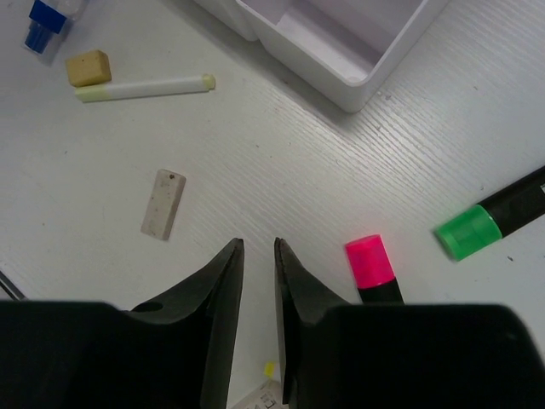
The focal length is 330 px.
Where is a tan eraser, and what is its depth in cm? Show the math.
Pixel: (88, 68)
Opposite edges: (67, 72), (109, 64)
Size in the image = √((109 − 67)² + (72 − 64)²) = 43 px
Physical size ≈ 3.5 cm
Distance = focal length × physical size ÷ size in the image = 330 × 3.5 ÷ 43 = 26.9 cm
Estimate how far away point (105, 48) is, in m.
0.282
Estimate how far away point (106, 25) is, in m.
0.281
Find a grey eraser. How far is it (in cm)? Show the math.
Pixel: (163, 203)
Opposite edges: (153, 237), (172, 172)
Size in the image = √((172 − 153)² + (237 − 172)²) = 68 px
Physical size ≈ 5.4 cm
Distance = focal length × physical size ÷ size in the image = 330 × 5.4 ÷ 68 = 26.2 cm
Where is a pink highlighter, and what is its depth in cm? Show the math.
Pixel: (370, 262)
Opposite edges: (354, 279), (391, 267)
Size in the image = √((391 − 354)² + (279 − 267)²) = 39 px
Physical size ≈ 2.7 cm
Distance = focal length × physical size ÷ size in the image = 330 × 2.7 ÷ 39 = 22.8 cm
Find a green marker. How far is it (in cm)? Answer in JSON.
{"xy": [477, 223], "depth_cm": 21.7}
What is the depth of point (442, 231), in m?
0.226
